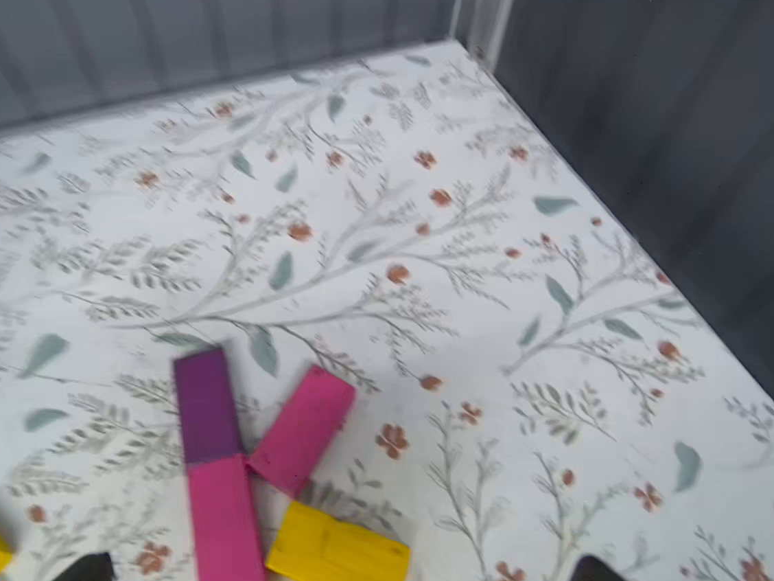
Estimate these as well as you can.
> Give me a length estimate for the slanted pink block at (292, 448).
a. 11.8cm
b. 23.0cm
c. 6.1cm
c.
